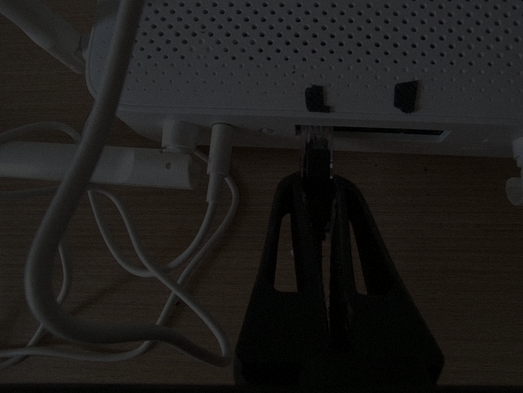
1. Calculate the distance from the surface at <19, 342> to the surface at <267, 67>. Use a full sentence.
The surface at <19, 342> and the surface at <267, 67> sit about 6.3 inches from each other.
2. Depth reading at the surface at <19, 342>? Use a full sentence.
The surface at <19, 342> lies at roughly 6.4 inches from the camera.
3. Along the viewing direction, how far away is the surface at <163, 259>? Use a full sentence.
The scene depth at the surface at <163, 259> is 6.3 inches.
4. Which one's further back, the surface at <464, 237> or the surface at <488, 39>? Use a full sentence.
Of the surface at <464, 237> and the surface at <488, 39>, the more remote from the camera is the surface at <464, 237>.
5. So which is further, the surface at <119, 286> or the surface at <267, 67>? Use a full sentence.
Comparing how far the surface at <119, 286> and the surface at <267, 67> are from the camera, the farther is the surface at <119, 286>.
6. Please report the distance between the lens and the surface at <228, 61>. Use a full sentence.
The picture puts the surface at <228, 61> at a depth of 5.0 inches.
